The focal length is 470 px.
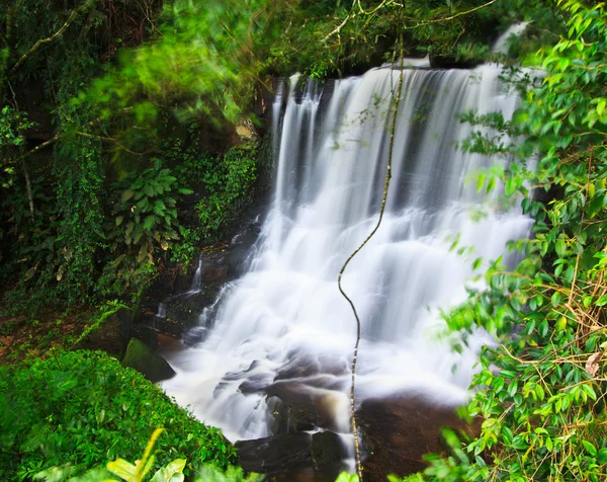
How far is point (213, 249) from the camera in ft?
30.2

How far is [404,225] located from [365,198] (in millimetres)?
1143

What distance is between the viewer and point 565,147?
238 cm

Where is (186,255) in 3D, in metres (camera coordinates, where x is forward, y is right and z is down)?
(9.03, -2.26, 0.28)

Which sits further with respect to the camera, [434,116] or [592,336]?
[434,116]

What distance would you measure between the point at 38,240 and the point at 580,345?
968 cm

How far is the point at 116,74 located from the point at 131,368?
424 centimetres

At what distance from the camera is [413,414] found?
533 cm

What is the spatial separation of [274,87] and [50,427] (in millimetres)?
7677

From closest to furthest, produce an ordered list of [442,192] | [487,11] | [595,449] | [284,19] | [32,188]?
1. [595,449]
2. [284,19]
3. [487,11]
4. [442,192]
5. [32,188]

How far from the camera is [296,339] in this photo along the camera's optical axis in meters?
7.13

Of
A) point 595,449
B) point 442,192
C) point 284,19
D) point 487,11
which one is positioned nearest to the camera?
point 595,449

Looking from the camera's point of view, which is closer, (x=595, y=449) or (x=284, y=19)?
(x=595, y=449)

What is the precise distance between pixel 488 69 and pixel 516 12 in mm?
2879

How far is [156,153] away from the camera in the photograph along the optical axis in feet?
31.9

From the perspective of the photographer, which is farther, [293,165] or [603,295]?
[293,165]

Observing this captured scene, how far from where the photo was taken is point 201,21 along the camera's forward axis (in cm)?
347

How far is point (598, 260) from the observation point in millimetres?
2354

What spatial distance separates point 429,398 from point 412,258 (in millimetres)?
2202

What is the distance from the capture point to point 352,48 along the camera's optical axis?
8125mm

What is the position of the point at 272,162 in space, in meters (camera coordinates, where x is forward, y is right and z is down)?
(9.76, -0.64, -1.64)

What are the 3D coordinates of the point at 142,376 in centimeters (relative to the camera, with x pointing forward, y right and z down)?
(518, -179, 150)

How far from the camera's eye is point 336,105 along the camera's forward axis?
8.82 meters
